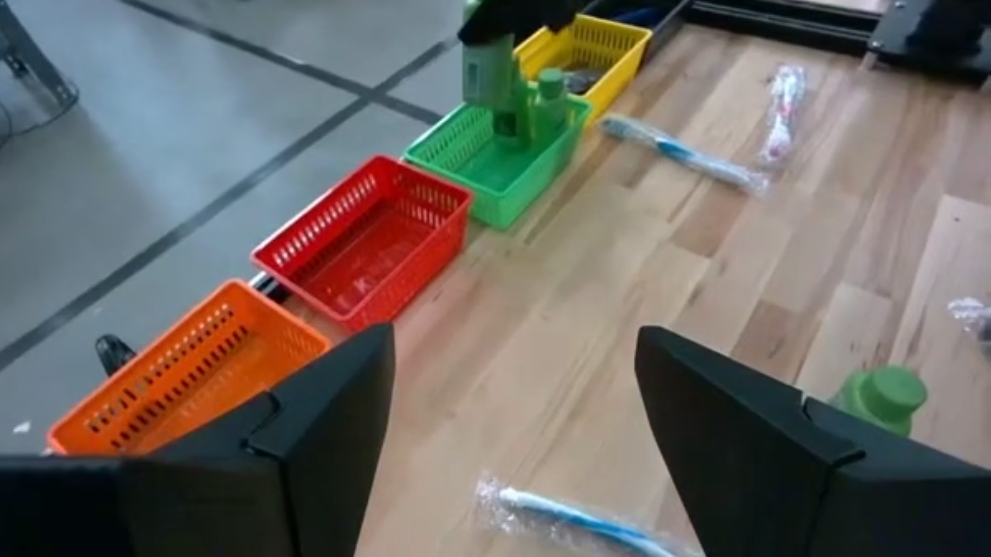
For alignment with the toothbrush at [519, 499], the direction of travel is right.
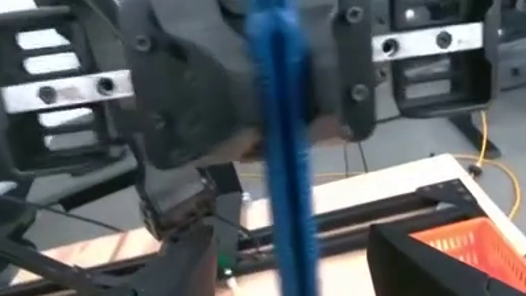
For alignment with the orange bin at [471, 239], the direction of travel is right.
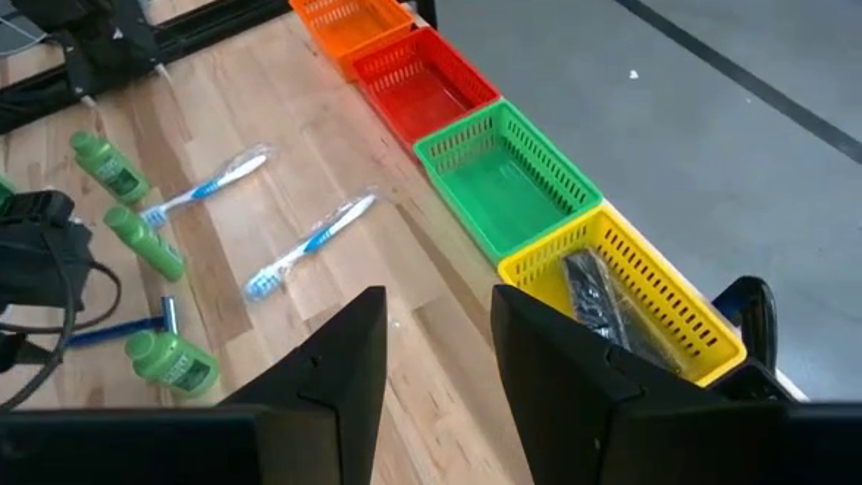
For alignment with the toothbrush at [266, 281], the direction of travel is left.
